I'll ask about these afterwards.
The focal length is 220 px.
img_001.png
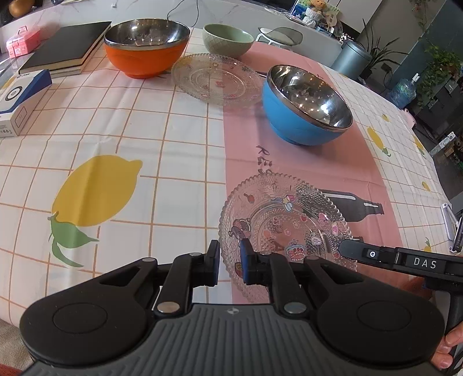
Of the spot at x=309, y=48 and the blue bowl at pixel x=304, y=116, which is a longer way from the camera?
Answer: spot at x=309, y=48
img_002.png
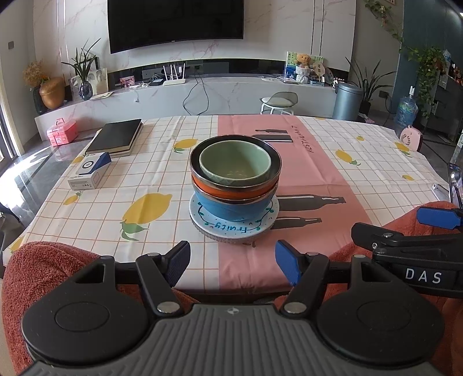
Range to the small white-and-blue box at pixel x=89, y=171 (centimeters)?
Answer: 41.8
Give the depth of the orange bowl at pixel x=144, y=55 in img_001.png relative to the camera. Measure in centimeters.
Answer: 22.1
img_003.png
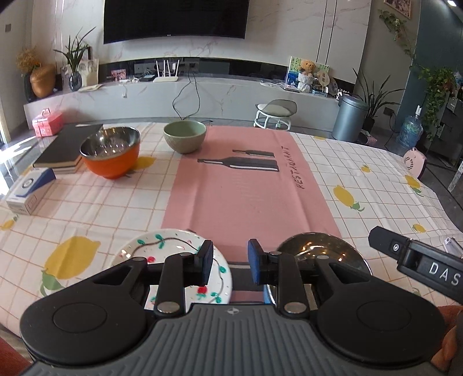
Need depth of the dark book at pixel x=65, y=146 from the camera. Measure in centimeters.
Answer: 41.7
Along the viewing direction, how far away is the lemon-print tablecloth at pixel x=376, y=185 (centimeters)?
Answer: 46.0
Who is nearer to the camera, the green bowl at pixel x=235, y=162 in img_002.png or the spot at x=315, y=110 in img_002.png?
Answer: green bowl at pixel x=235, y=162 in img_002.png
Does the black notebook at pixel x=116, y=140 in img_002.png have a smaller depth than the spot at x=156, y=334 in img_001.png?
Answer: no
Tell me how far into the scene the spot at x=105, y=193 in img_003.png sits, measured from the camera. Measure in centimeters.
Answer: 34.8
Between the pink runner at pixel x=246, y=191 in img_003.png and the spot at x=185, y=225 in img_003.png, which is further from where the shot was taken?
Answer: pink runner at pixel x=246, y=191 in img_003.png
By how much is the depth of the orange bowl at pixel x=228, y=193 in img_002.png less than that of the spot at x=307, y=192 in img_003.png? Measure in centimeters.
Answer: 15.0
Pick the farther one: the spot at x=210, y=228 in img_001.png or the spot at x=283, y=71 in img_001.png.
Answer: spot at x=283, y=71 in img_001.png
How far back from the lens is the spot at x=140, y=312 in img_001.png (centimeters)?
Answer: 5.3
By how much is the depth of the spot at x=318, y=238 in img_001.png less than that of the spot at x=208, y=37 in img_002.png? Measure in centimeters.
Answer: 127.0
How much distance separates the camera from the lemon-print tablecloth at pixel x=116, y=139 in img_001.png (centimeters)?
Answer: 21.6
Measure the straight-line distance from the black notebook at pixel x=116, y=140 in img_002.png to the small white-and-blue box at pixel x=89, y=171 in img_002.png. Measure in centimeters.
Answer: 16.0
